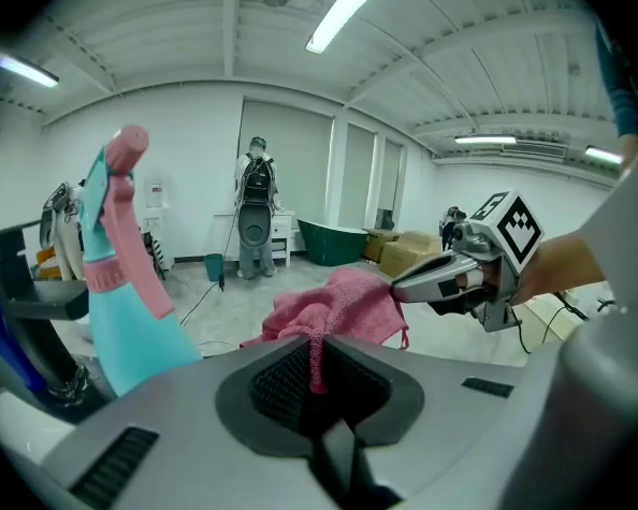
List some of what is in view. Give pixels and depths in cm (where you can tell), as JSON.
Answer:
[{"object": "towel", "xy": [337, 309]}, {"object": "person", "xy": [244, 176], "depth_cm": 142.3}]

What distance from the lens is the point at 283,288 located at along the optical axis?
181.7 cm

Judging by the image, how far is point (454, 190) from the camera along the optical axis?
11.495 ft

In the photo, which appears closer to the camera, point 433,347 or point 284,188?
point 433,347

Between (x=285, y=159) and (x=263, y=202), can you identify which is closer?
(x=263, y=202)

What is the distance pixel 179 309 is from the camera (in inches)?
47.23

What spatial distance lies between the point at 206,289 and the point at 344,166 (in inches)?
117.68

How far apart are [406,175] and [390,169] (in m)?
0.466

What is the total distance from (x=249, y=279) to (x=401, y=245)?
221.5 centimetres

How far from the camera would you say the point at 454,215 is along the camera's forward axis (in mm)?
2742

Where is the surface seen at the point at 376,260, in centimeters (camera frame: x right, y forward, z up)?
(101.9, 279.0, -9.5)

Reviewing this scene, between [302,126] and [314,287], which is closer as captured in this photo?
[314,287]

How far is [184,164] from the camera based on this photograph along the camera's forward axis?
1737mm

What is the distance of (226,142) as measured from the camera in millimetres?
1898

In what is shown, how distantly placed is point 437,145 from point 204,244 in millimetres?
5629

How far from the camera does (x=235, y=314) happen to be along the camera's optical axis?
130.6 centimetres

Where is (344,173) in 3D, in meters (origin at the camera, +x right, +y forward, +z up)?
(0.484, 2.898, 1.564)

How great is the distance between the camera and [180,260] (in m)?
2.109
